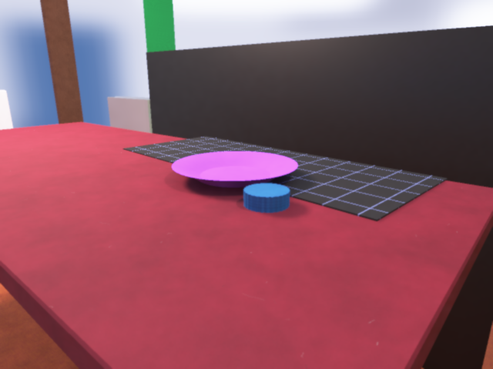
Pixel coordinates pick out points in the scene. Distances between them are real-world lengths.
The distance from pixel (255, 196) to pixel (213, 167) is 0.20 meters.
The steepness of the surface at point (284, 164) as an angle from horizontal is 25 degrees.
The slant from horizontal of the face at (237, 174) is 0 degrees.
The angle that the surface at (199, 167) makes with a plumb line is 67 degrees.
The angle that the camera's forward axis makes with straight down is 73 degrees.
